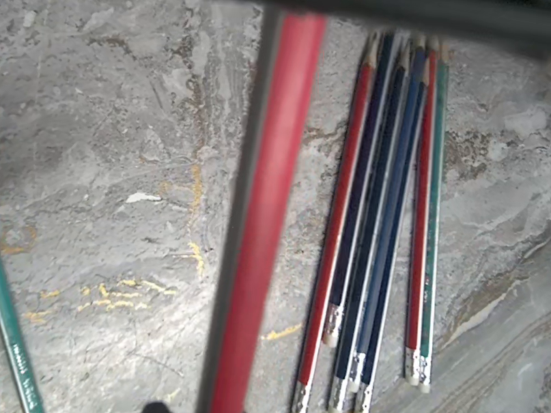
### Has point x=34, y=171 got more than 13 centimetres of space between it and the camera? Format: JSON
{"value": true}

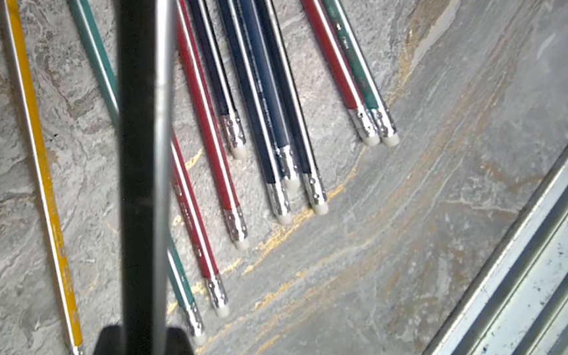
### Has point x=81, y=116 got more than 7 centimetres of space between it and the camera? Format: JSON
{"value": true}

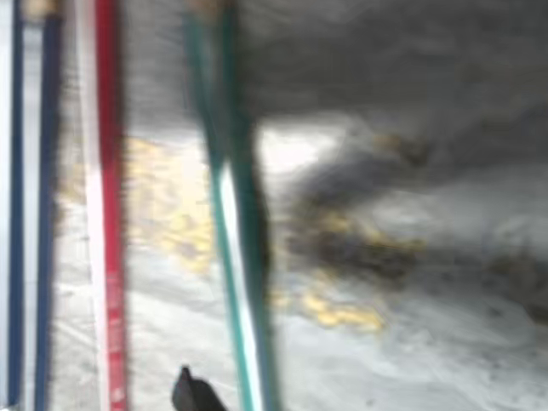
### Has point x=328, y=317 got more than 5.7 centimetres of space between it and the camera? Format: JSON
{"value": true}

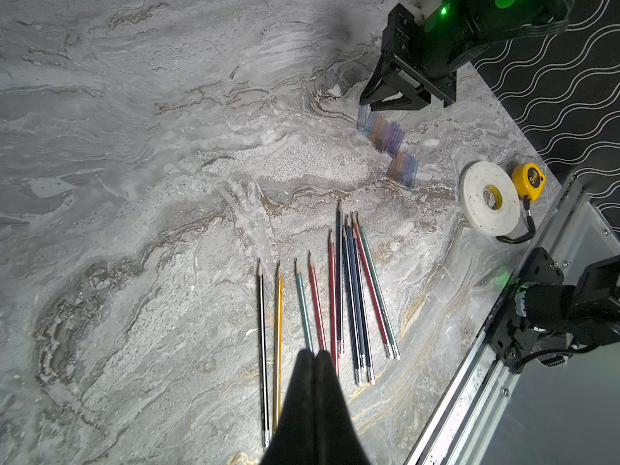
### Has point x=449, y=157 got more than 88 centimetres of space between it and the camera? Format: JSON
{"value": false}

